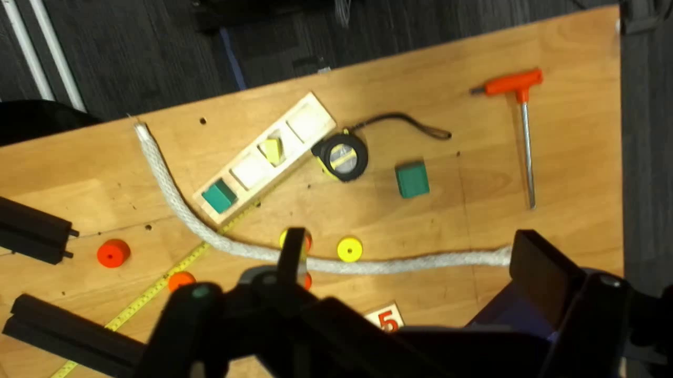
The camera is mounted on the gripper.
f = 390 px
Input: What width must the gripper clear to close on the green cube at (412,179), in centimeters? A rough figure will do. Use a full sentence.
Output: The true width of the green cube at (412,179) is 4 cm.
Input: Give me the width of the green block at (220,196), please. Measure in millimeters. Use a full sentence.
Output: The green block at (220,196) is approximately 34 mm in width.
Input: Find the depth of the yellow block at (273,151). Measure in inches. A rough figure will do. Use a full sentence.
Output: The yellow block at (273,151) has a depth from the camera of 20 in.
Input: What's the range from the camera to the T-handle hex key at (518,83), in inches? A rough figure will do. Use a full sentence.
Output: The z-distance from the camera to the T-handle hex key at (518,83) is 20 in.
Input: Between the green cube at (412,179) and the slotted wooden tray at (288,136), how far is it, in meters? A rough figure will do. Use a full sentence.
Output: The segment joining the slotted wooden tray at (288,136) and the green cube at (412,179) has a length of 0.18 m.
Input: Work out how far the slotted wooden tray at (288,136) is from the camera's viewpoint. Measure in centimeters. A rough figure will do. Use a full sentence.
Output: The distance from the camera to the slotted wooden tray at (288,136) is 52 cm.
